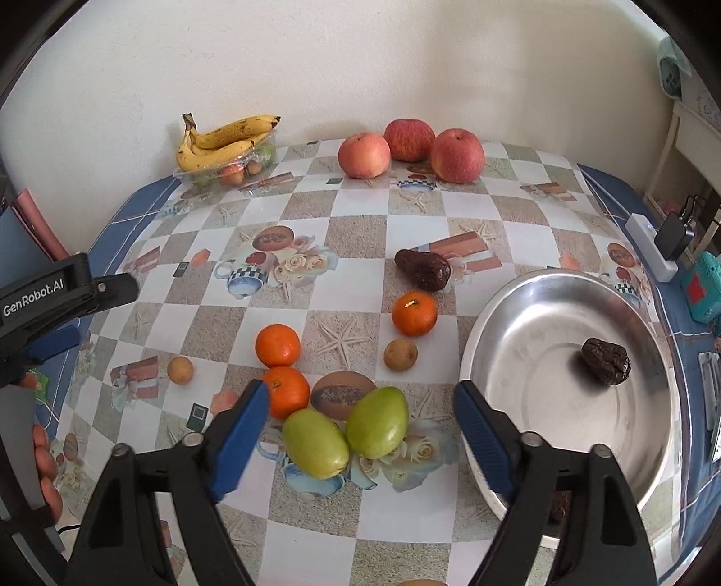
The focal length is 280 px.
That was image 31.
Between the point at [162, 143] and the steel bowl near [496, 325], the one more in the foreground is the steel bowl near [496, 325].
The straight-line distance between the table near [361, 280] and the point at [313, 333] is 6.8 centimetres.
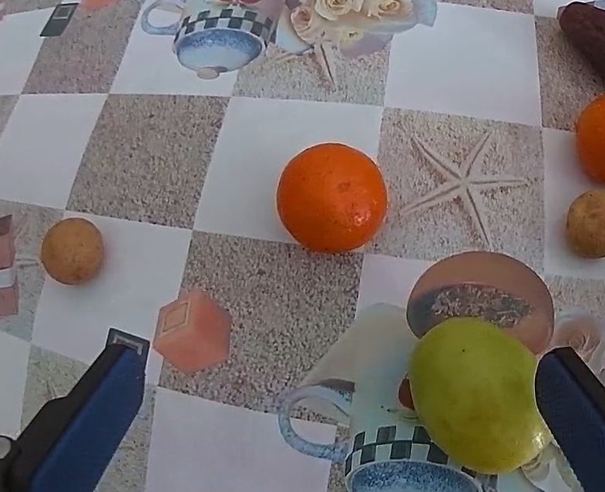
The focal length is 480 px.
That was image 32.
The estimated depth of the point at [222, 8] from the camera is 20.8 centimetres.
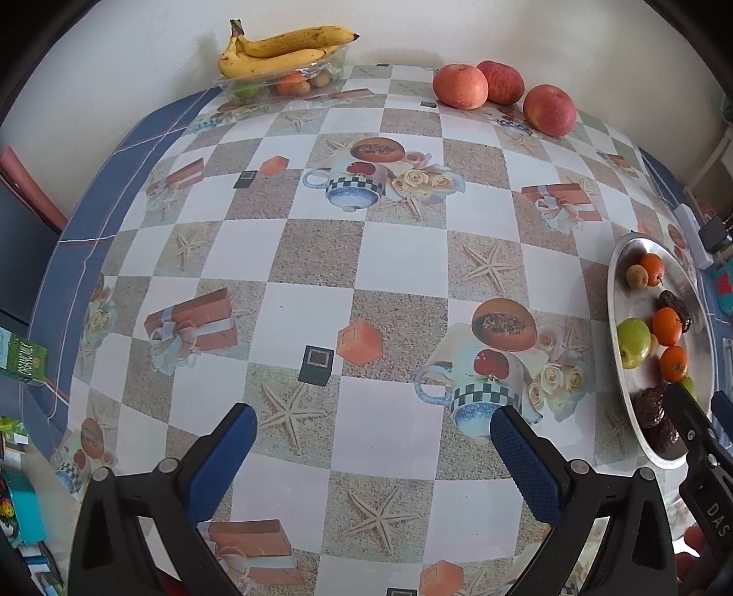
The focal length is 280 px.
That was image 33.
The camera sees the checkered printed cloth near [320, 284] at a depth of 19.6 centimetres.
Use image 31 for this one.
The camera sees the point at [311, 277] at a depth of 26.7 centimetres.
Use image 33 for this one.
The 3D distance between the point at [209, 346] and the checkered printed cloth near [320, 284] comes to 9.5 centimetres.
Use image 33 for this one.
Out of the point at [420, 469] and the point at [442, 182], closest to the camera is the point at [420, 469].
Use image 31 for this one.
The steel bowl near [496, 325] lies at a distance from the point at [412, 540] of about 17.1 centimetres.
